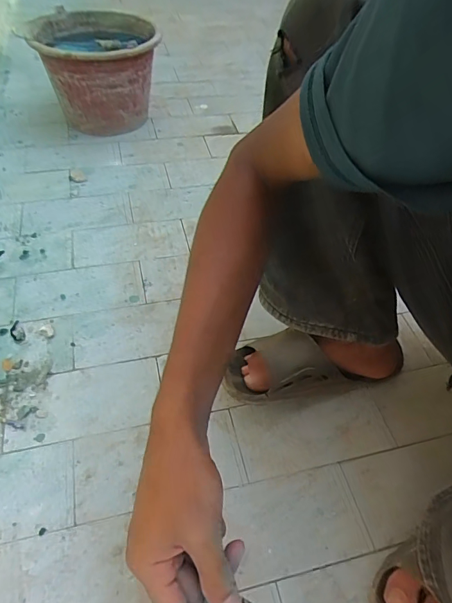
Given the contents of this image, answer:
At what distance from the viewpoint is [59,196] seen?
31.91 inches

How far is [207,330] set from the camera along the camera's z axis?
312 millimetres

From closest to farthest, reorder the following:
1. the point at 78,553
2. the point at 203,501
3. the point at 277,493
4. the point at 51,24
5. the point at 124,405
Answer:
the point at 203,501 < the point at 78,553 < the point at 277,493 < the point at 124,405 < the point at 51,24

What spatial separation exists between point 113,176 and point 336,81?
70.3 cm

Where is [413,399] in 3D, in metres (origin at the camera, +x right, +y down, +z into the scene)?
(0.265, 0.138, 0.590)

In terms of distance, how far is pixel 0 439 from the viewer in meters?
0.51

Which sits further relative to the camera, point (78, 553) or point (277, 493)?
point (277, 493)

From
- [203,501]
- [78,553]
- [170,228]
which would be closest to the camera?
[203,501]

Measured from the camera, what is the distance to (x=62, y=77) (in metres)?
0.83

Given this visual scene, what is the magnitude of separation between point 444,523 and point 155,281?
506 mm

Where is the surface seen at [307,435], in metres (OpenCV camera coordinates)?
(0.107, 0.176, 0.546)

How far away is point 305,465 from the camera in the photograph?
51.8 cm

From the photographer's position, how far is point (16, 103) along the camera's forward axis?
1.00 metres

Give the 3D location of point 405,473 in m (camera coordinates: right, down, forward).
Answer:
(0.223, 0.213, 0.518)

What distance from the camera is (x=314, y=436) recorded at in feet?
1.79

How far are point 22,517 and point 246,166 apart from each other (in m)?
0.44

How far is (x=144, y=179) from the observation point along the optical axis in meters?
0.87

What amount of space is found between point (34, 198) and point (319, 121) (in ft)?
2.25

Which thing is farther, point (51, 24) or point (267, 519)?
point (51, 24)

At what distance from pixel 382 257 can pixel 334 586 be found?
365 millimetres

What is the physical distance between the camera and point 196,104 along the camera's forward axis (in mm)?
1074

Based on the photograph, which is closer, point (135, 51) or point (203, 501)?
point (203, 501)

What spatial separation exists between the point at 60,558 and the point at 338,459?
336 mm
